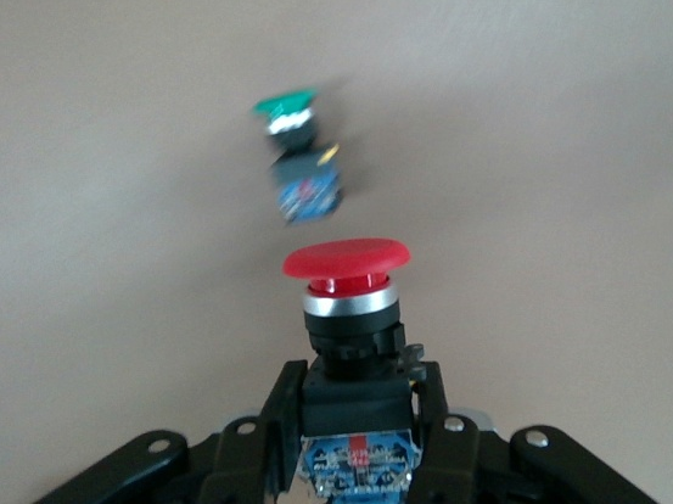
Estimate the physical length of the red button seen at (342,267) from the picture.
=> about 3.9 cm
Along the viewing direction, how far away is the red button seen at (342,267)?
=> about 14.2 cm
